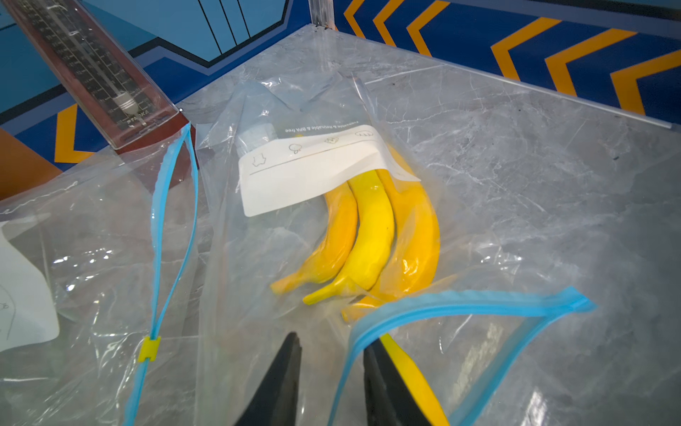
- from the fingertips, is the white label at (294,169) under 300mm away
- yes
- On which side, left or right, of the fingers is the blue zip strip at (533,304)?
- right
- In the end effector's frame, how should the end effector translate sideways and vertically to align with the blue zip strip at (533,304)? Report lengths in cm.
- 16cm right and 7cm down
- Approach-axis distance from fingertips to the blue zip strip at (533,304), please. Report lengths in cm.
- ~8cm
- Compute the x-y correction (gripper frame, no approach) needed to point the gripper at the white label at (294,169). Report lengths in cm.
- 3cm left and 3cm up
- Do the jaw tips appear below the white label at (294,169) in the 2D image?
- yes
